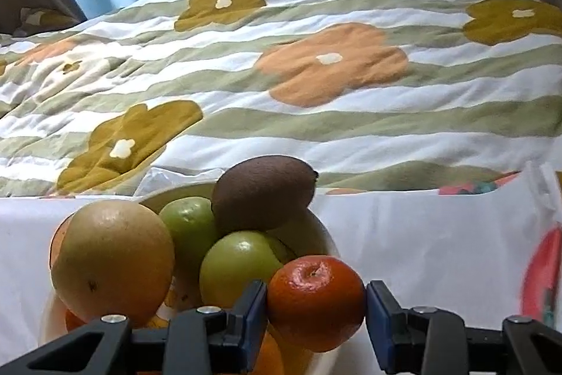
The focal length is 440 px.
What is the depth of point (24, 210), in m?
0.39
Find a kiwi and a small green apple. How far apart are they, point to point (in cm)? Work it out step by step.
Kiwi: pixel (259, 193), depth ≈ 25.1 cm
Small green apple: pixel (240, 259), depth ≈ 22.9 cm
Difference across the image ≈ 3.6 cm
Depth difference = 25.1 - 22.9 = 2.2 cm
Straight-line distance = √(difference across the image² + depth difference²) = √(3.6² + 2.2²) = 4.2 cm
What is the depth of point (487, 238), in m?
0.27
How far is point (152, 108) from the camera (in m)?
0.81
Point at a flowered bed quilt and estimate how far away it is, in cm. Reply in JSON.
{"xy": [429, 74], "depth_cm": 72.7}
